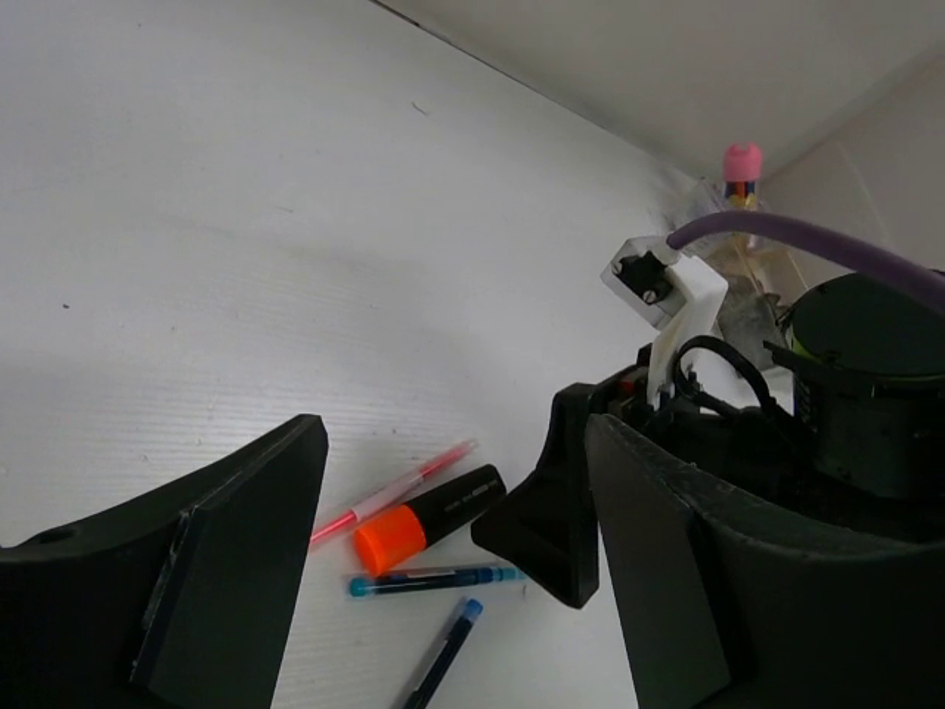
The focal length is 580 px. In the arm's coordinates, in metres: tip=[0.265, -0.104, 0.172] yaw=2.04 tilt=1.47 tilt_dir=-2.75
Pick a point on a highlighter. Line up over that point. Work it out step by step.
Highlighter: at (415, 525)
Going straight down, the gripper lands at: (258, 557)
Gap right in the picture ≈ 0.075 m
Gap up in the picture ≈ 0.024 m
Picture right, in the arm's axes = (cos(yaw), sin(yaw)) = (cos(2.04), sin(2.04)) = (-0.452, 0.892)
Picture up, in the arm's axes = (-sin(yaw), cos(yaw)) = (-0.892, -0.452)
Move = gap right * picture right + gap up * picture up = 0.075 * (-0.452, 0.892) + 0.024 * (-0.892, -0.452) = (-0.055, 0.056) m
Target = tip + move = (0.265, -0.104) + (-0.055, 0.056) = (0.210, -0.048) m
Distance to move = sqrt((-0.055)^2 + 0.056^2) = 0.078 m
Lined up before the move (within 0.02 m)? 0.078 >= 0.02, so no
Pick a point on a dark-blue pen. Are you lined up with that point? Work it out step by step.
Dark-blue pen: at (431, 683)
Going straight down, the gripper lands at: (258, 557)
Gap right in the picture ≈ 0.094 m
Gap up in the picture ≈ -0.050 m
Picture right, in the arm's axes = (cos(yaw), sin(yaw)) = (cos(2.04), sin(2.04)) = (-0.452, 0.892)
Picture up, in the arm's axes = (-sin(yaw), cos(yaw)) = (-0.892, -0.452)
Move = gap right * picture right + gap up * picture up = 0.094 * (-0.452, 0.892) + (-0.050) * (-0.892, -0.452) = (0.002, 0.106) m
Target = tip + move = (0.265, -0.104) + (0.002, 0.106) = (0.267, 0.002) m
Distance to move = sqrt(0.002^2 + 0.106^2) = 0.106 m
Lined up (within 0.02 m)? 0.106 >= 0.02, so no
